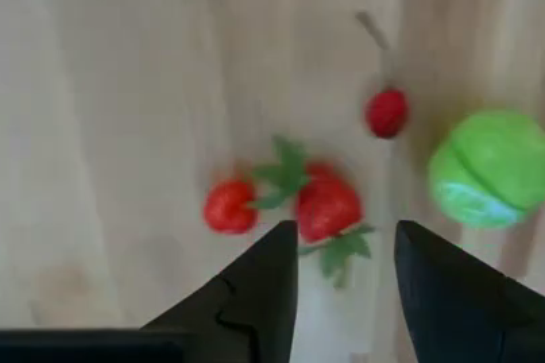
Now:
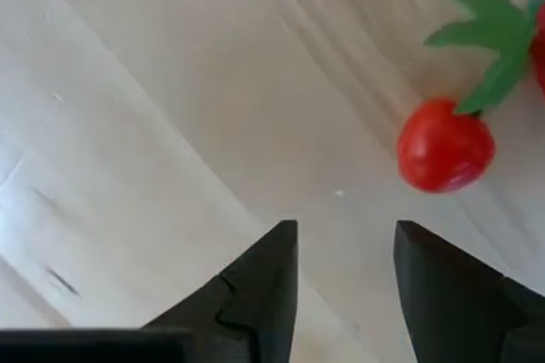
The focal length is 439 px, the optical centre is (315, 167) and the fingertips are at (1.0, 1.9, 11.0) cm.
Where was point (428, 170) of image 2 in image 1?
[215, 221]
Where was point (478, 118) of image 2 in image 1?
[254, 211]
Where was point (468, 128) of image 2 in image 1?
[247, 215]
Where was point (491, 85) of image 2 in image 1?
[268, 200]
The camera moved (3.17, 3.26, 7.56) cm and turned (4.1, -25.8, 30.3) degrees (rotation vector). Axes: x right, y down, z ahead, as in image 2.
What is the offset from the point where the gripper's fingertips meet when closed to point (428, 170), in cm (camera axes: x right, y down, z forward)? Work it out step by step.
Match in image 1: (215, 221)
Lens distortion: small
Corrected for the turn = (215, 221) rotated by (-4.1, 25.8, -30.3) degrees = (458, 245)
Parallax in y = 245 − 170 = 75 px
Pixels from centre = 245 − 167 = 78 px
Depth = (focal length × move down − pixels from centre × move ahead) ÷ parallax = (439 × 3.26 − 78 × 7.56) ÷ 75 = (1431.14 − 589.68) ÷ 75 = 841.46 ÷ 75 = 11.2 cm
Right of the camera = (x − centre x) × depth ÷ focal length = (428 − 315) × 11.2 ÷ 439 = 2.9 cm
Down from the camera = (y − centre y) × depth ÷ focal length = (170 − 167) × 11.2 ÷ 439 = 0.1 cm
From the fingertips = (right, down, depth) − fingertips = (2.9, 0.1, 11.2) − (1.0, 1.9, 11.0) = (1.9, -1.8, 0.2) cm
Is that point where the fingertips would close? maybe
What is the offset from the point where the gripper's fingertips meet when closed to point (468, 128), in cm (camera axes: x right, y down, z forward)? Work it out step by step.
Match in image 1: (247, 215)
Lens distortion: small
Corrected for the turn = (247, 215) rotated by (-4.1, 25.8, -30.3) degrees = (485, 225)
Parallax in y = 225 − 128 = 97 px
Pixels from centre = 225 − 167 = 58 px
Depth = (focal length × move down − pixels from centre × move ahead) ÷ parallax = (439 × 3.26 − 58 × 7.56) ÷ 97 = (1431.14 − 438.48) ÷ 97 = 992.66 ÷ 97 = 10.2 cm
Right of the camera = (x − centre x) × depth ÷ focal length = (468 − 315) × 10.2 ÷ 439 = 3.6 cm
Down from the camera = (y − centre y) × depth ÷ focal length = (128 − 167) × 10.2 ÷ 439 = -0.9 cm
From the fingertips = (right, down, depth) − fingertips = (3.6, -0.9, 10.2) − (1.0, 1.9, 11.0) = (2.6, -2.8, -0.8) cm
Is that point where the fingertips would close? no
